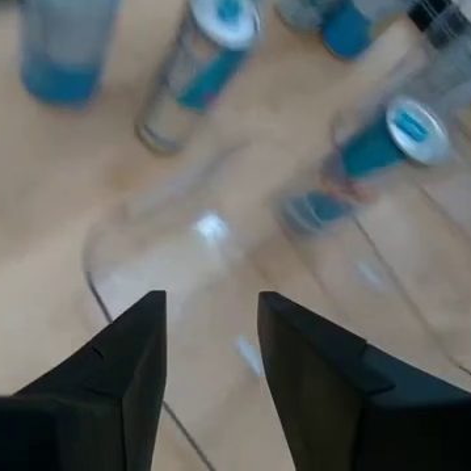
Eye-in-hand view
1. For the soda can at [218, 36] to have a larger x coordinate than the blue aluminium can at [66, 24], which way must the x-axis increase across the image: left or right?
right
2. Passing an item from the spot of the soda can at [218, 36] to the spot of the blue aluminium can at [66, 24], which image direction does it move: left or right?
left
